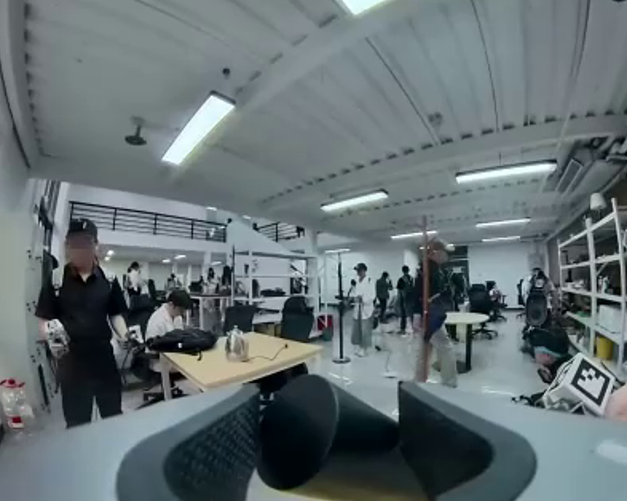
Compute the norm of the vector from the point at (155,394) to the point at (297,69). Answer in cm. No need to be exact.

316 cm.

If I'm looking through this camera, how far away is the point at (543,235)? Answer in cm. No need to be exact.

416 cm.

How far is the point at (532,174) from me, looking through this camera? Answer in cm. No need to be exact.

291 cm.

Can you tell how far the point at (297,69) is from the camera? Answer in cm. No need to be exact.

143 cm.

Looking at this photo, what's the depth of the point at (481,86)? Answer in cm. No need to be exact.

159 cm.

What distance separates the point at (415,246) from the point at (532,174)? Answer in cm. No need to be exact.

266 cm.

